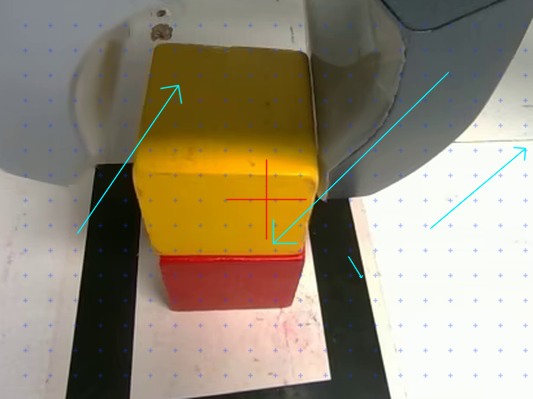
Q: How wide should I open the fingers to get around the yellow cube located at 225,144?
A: 1.5 in
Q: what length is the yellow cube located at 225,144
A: 2.1 in
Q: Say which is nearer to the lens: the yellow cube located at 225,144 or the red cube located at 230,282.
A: The yellow cube
